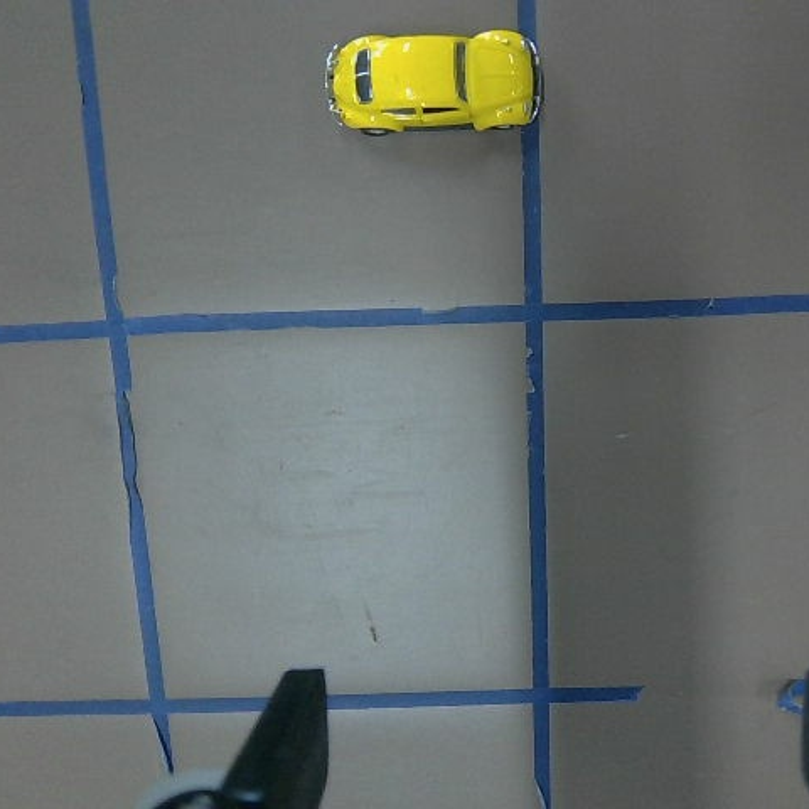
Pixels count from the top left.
Moving forward 200 mm along where it's aimed, does the hand stay short of the yellow beetle car? (yes/no)
yes

Give the two-axis move, ignoring depth, that centers the gripper on the yellow beetle car. [mm] Tell me briefly.
Shift 48 mm left and 199 mm up.

